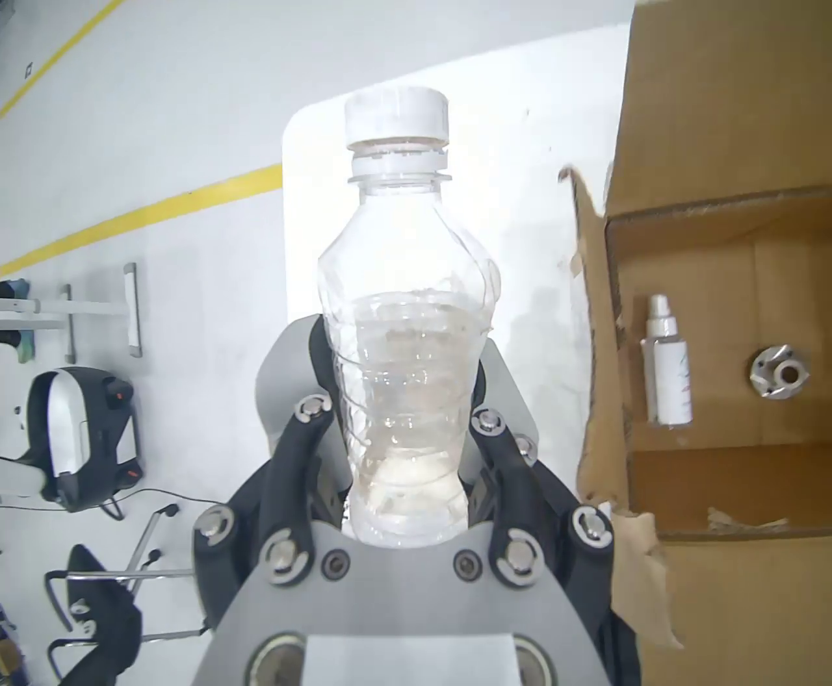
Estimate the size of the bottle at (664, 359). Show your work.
Actual size ≈ 13.8 cm
Endpoints: (659, 294), (671, 426)
Size in the image = √((671 - 659)² + (426 - 294)²) = 133 px
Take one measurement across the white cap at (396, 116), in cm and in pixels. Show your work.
Actual size ≈ 2.9 cm
Endpoints: (346, 119), (447, 113)
Size in the image = √((447 - 346)² + (119 - 113)²) = 101 px
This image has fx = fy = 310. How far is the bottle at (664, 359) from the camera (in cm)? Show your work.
Depth = focal length · actual size / size in the image = 310 · 13.8 / 133 = 32.2 cm
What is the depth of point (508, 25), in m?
0.900
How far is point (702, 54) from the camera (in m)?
0.116
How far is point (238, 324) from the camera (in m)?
1.311
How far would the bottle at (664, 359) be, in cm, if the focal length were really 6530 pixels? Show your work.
Depth = focal length · actual size / size in the image = 6530 · 13.8 / 133 = 677.5 cm
